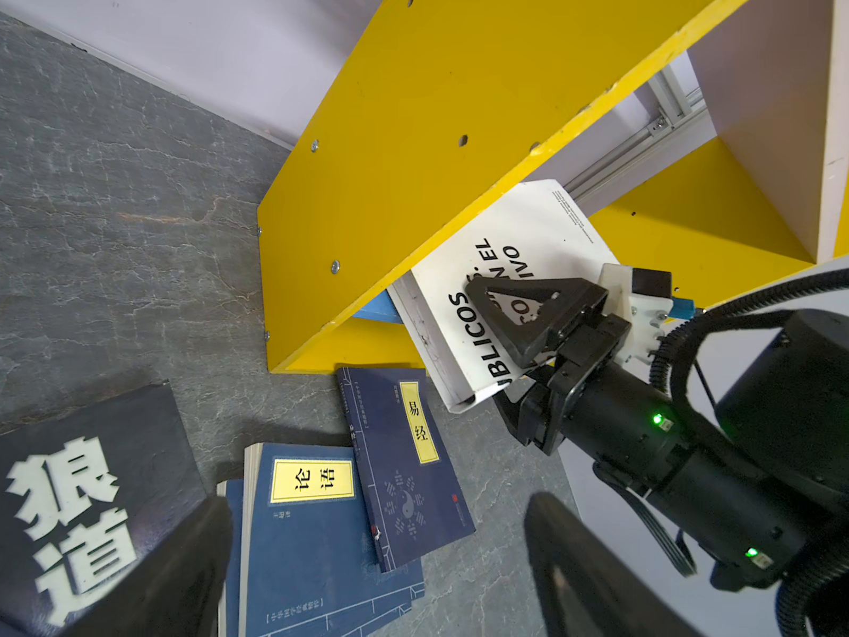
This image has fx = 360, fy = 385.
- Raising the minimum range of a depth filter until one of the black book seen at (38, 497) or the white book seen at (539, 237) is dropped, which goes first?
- The black book.
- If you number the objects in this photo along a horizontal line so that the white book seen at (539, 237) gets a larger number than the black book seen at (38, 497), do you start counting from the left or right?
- Left.
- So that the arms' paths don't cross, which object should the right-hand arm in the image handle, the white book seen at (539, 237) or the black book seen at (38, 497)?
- The white book.
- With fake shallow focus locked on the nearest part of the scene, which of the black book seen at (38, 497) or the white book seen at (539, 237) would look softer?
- The white book.
